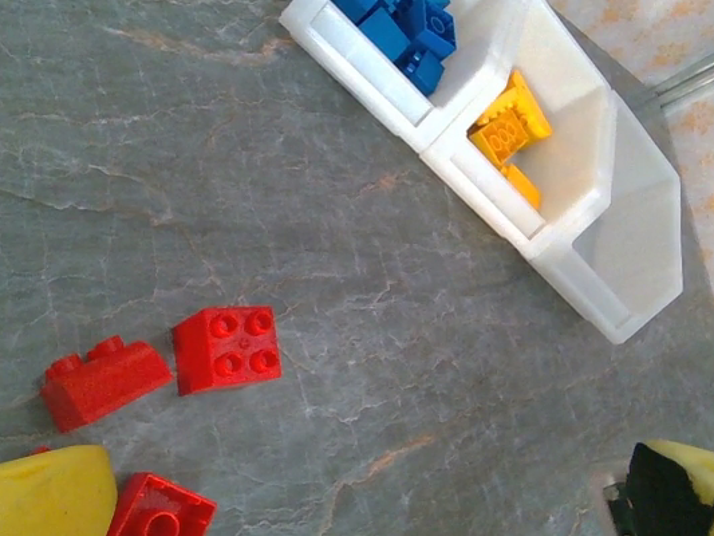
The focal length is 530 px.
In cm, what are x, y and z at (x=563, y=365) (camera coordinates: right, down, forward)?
(16.8, 7.9, 42.5)

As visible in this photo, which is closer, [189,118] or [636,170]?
[189,118]

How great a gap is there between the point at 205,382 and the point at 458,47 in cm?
30.6

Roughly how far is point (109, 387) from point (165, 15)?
0.699 feet

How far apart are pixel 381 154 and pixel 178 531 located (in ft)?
0.848

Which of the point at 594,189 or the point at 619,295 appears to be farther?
the point at 619,295

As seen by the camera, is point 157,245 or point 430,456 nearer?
point 157,245

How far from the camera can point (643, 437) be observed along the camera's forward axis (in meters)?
0.470

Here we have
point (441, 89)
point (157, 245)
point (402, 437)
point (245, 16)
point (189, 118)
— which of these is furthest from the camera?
point (441, 89)

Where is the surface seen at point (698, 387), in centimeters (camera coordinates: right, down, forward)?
(37.9, 13.3, 57.5)

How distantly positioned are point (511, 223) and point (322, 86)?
162 mm

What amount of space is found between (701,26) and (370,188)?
2.173 ft

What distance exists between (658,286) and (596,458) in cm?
15.0

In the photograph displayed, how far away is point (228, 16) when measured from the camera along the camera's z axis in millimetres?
318

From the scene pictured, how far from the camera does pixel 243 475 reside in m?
0.240

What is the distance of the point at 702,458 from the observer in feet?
0.258

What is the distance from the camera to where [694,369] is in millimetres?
585

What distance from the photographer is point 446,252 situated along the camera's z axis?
0.377 metres

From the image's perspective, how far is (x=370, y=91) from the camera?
1.074 ft

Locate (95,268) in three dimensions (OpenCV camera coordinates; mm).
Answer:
(-114, 0, 229)

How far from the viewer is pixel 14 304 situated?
206 millimetres

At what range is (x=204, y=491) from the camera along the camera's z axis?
0.228 metres

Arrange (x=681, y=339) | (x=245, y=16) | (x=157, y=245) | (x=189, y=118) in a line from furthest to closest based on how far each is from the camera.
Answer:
(x=681, y=339) → (x=245, y=16) → (x=189, y=118) → (x=157, y=245)
